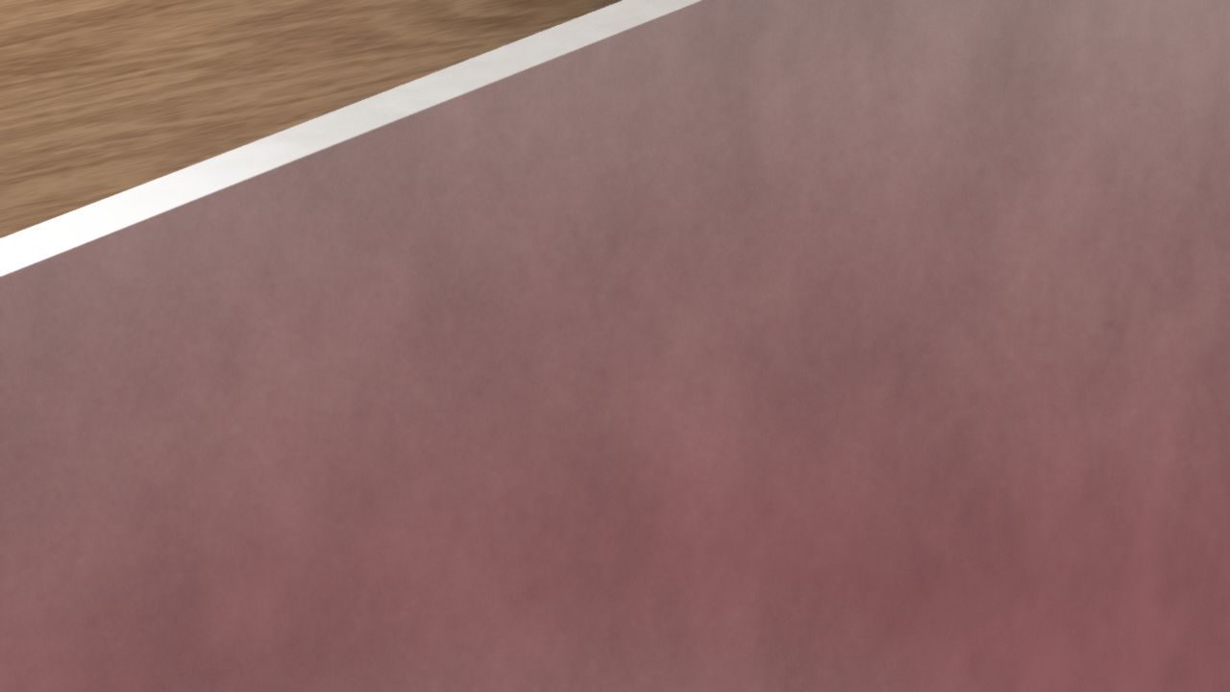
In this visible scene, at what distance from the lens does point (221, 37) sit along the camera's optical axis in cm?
177.7

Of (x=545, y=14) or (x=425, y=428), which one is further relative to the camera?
(x=545, y=14)

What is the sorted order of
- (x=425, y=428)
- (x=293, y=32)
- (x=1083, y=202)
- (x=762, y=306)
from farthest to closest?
(x=293, y=32) > (x=1083, y=202) > (x=762, y=306) > (x=425, y=428)

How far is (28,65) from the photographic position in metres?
1.731

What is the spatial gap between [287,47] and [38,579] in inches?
32.52

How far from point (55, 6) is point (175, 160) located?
0.082m

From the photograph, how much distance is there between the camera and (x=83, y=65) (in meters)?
1.745

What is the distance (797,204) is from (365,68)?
0.618m

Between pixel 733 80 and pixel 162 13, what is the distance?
0.609m

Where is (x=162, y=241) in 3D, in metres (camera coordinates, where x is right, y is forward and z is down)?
(-0.099, 1.007, -0.023)

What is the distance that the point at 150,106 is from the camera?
1.765 metres

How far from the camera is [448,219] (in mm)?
1093

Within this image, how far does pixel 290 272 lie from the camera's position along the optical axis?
1.046m

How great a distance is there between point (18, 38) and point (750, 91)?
0.592 meters

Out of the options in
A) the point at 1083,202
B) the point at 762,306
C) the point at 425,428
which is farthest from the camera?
the point at 1083,202

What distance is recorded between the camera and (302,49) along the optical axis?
1799mm

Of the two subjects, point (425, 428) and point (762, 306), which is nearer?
point (425, 428)

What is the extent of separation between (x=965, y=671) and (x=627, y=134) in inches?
9.69

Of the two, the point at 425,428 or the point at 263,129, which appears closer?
the point at 425,428

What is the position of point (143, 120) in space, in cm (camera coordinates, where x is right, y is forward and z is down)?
(-18.0, 176.5, -8.6)

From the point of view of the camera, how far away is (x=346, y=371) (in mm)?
1067

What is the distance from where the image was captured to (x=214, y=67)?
177.8 centimetres

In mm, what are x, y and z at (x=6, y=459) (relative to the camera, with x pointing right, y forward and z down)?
(-128, 973, 24)
